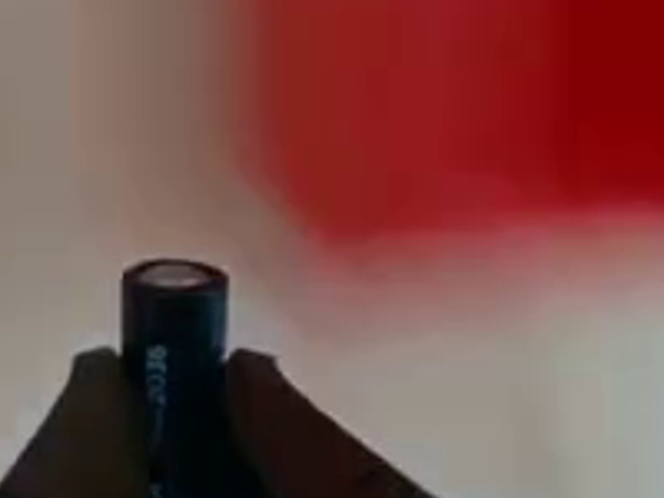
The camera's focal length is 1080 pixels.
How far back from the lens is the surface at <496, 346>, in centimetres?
Approximately 25.8 centimetres
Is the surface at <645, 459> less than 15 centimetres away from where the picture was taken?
No
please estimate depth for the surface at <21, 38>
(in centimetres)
Approximately 20.9 centimetres
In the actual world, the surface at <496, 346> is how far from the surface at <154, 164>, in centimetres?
Approximately 8.9 centimetres
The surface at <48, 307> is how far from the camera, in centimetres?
Approximately 21.5 centimetres
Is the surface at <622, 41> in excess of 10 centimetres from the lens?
Yes
